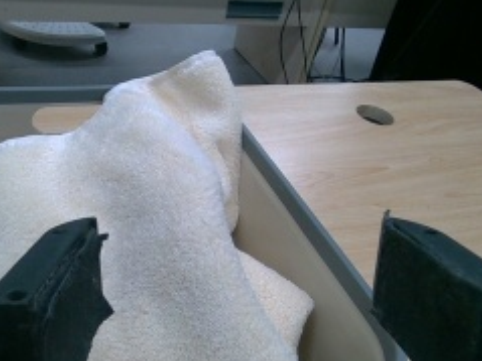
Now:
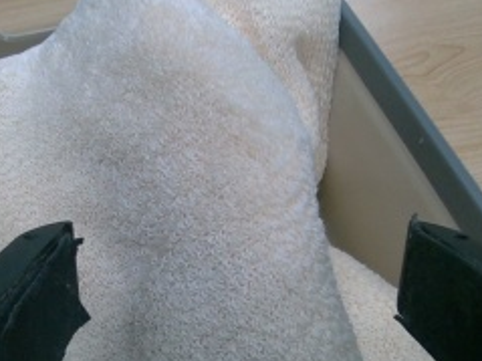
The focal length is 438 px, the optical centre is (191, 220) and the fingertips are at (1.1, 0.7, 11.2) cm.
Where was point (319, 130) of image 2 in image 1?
[232, 192]
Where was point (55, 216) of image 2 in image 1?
[81, 213]
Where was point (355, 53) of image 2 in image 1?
[254, 155]
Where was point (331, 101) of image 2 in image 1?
[239, 179]
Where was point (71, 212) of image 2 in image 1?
[91, 210]
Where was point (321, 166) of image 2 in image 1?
[235, 218]
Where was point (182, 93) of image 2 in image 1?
[156, 148]
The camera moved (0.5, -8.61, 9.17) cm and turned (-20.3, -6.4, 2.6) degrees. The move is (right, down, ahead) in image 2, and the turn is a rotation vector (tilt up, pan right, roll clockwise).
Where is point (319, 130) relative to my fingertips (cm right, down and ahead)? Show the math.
Same point in image 1: (232, 192)
Lens distortion: small
Without the rotation = (232, 192) rotated by (20.3, 6.4, -2.6) degrees = (284, 20)
Shift in y = 20 − 130 = -110 px
Pixels from centre = 20 − 220 = -200 px
Depth = (focal length × move down − pixels from centre × move ahead) / shift = (438 × (-8.61) − (-200) × 9.17) / (-110) = (-3771.18 − (-1834)) / (-110) = -1937.18 / (-110) = 17.6 cm
Right of the camera = (x − centre x) × depth / focal length = (319 − 191) × 17.6 / 438 = 5.1 cm
Down from the camera = (y − centre y) × depth / focal length = (130 − 220) × 17.6 / 438 = -3.6 cm
Offset = (right, down, depth) − fingertips = (5.1, -3.6, 17.6) − (1.1, 0.7, 11.2) = (4.0, -4.3, 6.4) cm
Is that point where the fingertips would close? no
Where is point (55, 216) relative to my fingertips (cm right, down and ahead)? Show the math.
Same point in image 1: (81, 213)
Lens distortion: small
Without the rotation = (81, 213) rotated by (20.3, 6.4, -2.6) degrees = (123, 56)
Shift in y = 56 − 216 = -160 px
Pixels from centre = 56 − 220 = -164 px
Depth = (focal length × move down − pixels from centre × move ahead) / shift = (438 × (-8.61) − (-164) × 9.17) / (-160) = (-3771.18 − (-1503.88)) / (-160) = -2267.3 / (-160) = 14.2 cm
Right of the camera = (x − centre x) × depth / focal length = (55 − 191) × 14.2 / 438 = -4.4 cm
Down from the camera = (y − centre y) × depth / focal length = (216 − 220) × 14.2 / 438 = -0.1 cm
Offset = (right, down, depth) − fingertips = (-4.4, -0.1, 14.2) − (1.1, 0.7, 11.2) = (-5.5, -0.8, 3.0) cm
Is that point where the fingertips would close? no
